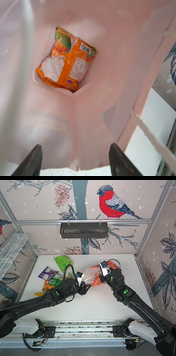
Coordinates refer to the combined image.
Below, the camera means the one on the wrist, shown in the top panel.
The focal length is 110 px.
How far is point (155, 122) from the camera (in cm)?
40.8
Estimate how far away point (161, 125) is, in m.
0.411
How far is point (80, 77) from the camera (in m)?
0.307
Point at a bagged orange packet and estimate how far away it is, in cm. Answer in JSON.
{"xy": [66, 63], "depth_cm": 29.3}
